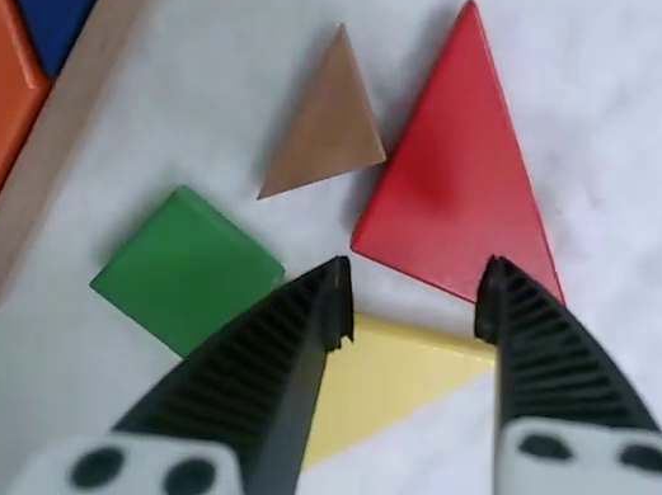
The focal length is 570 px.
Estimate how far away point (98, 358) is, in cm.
15.7
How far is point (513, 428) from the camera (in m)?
0.077
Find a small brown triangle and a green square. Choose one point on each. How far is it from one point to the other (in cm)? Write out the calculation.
Small brown triangle: at (325, 126), depth: about 13.5 cm
Green square: at (189, 267), depth: about 14.2 cm
Gap in the image plane: about 4.8 cm
Depth gap = 14.2 - 13.5 = 0.7 cm
Straight-line distance = sqrt(gap in the image plane^2 + depth gap^2) = sqrt(4.8^2 + 0.7^2) = 4.9 cm
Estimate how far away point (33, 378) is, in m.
0.158
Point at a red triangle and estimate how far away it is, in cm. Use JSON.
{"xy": [455, 178], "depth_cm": 13.9}
